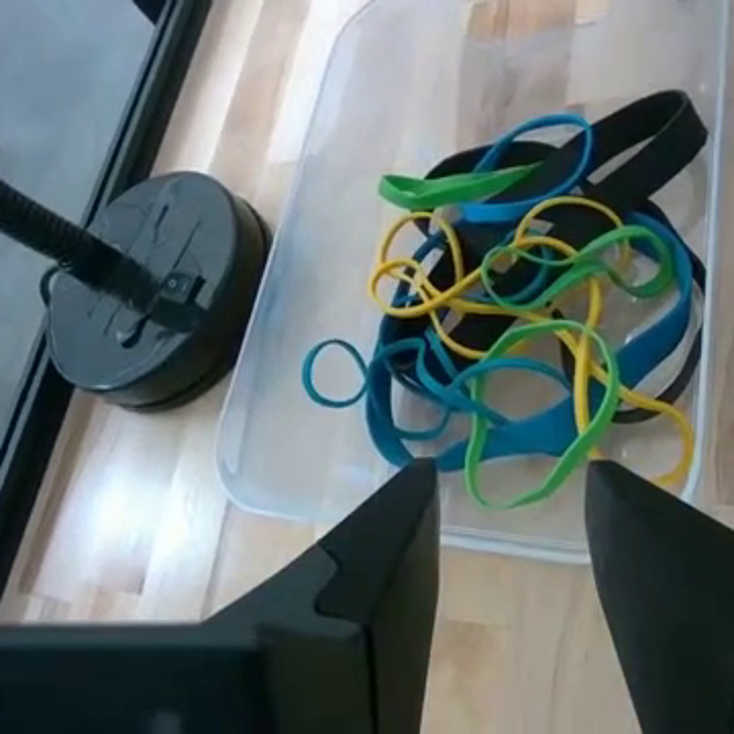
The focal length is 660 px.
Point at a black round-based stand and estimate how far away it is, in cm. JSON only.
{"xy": [147, 359], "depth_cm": 30.4}
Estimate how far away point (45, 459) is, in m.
0.353
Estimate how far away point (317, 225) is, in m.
0.334
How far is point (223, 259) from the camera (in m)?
0.310
